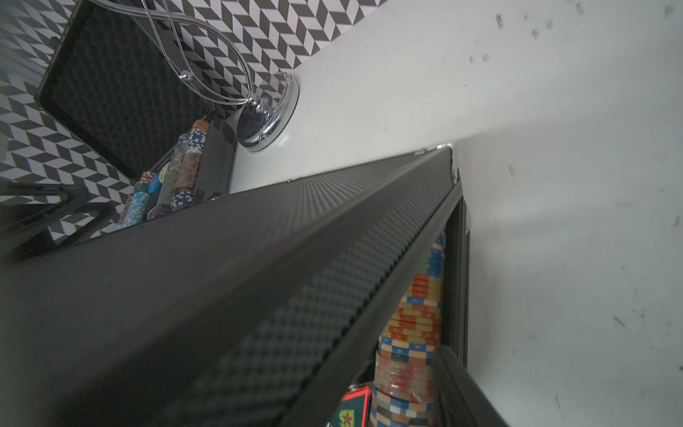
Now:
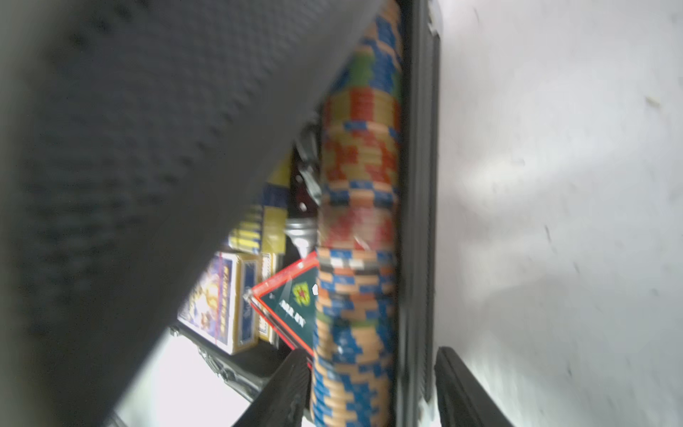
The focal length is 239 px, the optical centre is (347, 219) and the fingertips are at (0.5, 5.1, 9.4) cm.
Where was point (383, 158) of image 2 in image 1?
[433, 326]
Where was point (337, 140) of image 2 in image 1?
[401, 308]
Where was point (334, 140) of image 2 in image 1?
[399, 308]
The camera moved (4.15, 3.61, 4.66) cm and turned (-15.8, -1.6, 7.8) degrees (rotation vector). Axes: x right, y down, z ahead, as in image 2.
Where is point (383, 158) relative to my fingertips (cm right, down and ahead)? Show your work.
In image 1: (433, 326)
Lens distortion: small, but non-square pixels can throw off triangulation
Depth by eye ≈ 9.8 cm
Right of the camera ≈ 1.5 cm
Down from the camera ≈ -2.3 cm
Offset = (right, down, depth) - fingertips = (1.5, -2.3, 9.8) - (0.5, 5.1, 9.4) = (1.0, -7.4, 0.4) cm
Between the fingers? no
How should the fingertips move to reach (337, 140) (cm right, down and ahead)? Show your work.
In image 1: (401, 308)
Lens distortion: small, but non-square pixels can throw off triangulation
Depth by eye ≈ 9.7 cm
Right of the camera ≈ -0.4 cm
Down from the camera ≈ -3.0 cm
Offset = (right, down, depth) - fingertips = (-0.4, -3.0, 9.7) - (0.5, 5.1, 9.4) = (-0.9, -8.1, 0.3) cm
Between the fingers? no
